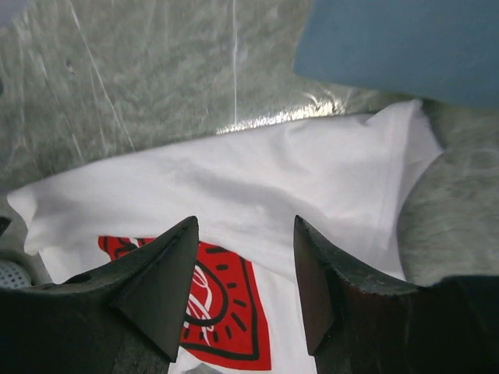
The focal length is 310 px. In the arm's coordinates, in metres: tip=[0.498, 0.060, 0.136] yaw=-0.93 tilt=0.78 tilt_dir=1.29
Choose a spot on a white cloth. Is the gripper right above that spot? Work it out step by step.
White cloth: pixel (344, 173)
Spot straight below the gripper: (322, 175)
Gap right in the image ~ 0.018 m
Gap up in the image ~ 0.004 m
Image right, in the arm's axes = (cos(yaw), sin(yaw)) = (cos(-0.93), sin(-0.93)) = (0.598, -0.802)
Image up, in the arm's axes = (-sin(yaw), cos(yaw)) = (0.802, 0.598)
Move = gap right * image right + gap up * image up = 0.018 * (0.598, -0.802) + 0.004 * (0.802, 0.598) = (0.014, -0.012) m
Target = tip + move = (0.498, 0.060) + (0.014, -0.012) = (0.512, 0.048) m
Distance to move = sqrt(0.014**2 + (-0.012)**2) = 0.018 m
Lined up (within 0.02 m)? 0.018 < 0.02, so yes
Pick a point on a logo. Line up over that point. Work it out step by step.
Logo: pixel (226, 327)
Spot straight below the gripper: (322, 175)
Gap right in the image ~ -0.093 m
Gap up in the image ~ -0.180 m
Image right, in the arm's axes = (cos(yaw), sin(yaw)) = (cos(-0.93), sin(-0.93)) = (0.598, -0.802)
Image up, in the arm's axes = (-sin(yaw), cos(yaw)) = (0.802, 0.598)
Move = gap right * image right + gap up * image up = -0.093 * (0.598, -0.802) + (-0.180) * (0.802, 0.598) = (-0.200, -0.033) m
Target = tip + move = (0.498, 0.060) + (-0.200, -0.033) = (0.298, 0.027) m
Distance to move = sqrt((-0.200)**2 + (-0.033)**2) = 0.203 m
Lined up before moving (within 0.02 m)? 0.203 >= 0.02, so no
